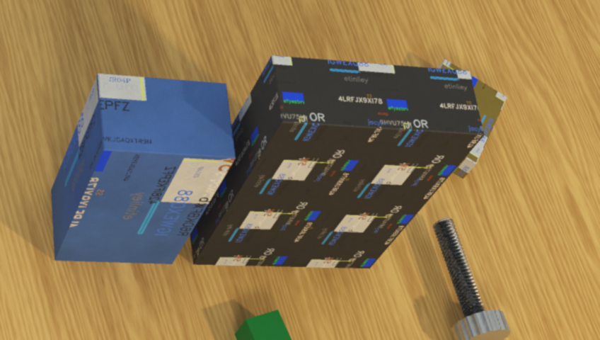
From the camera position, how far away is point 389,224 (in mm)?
1185

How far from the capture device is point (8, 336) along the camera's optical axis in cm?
111.3

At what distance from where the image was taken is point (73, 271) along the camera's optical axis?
1160 millimetres

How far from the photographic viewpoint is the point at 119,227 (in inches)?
44.13

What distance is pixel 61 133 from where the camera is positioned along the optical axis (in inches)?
48.06

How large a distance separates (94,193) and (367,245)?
262mm

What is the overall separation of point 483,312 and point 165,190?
0.31m

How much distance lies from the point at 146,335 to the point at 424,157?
0.888ft

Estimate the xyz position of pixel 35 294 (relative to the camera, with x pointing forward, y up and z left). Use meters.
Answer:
(1.139, -0.100, 0.212)

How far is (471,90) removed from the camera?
1088 millimetres

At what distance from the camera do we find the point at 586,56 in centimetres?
148.2

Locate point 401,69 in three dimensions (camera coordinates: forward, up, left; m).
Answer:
(1.074, 0.076, -0.077)

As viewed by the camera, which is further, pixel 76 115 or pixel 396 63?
pixel 396 63

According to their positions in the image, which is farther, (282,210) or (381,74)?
(282,210)

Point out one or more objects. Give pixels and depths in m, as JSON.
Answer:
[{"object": "box", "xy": [140, 168], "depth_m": 1.044}]

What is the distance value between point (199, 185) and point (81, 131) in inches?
3.94

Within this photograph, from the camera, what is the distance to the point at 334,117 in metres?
1.03

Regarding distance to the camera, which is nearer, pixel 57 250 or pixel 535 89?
pixel 57 250
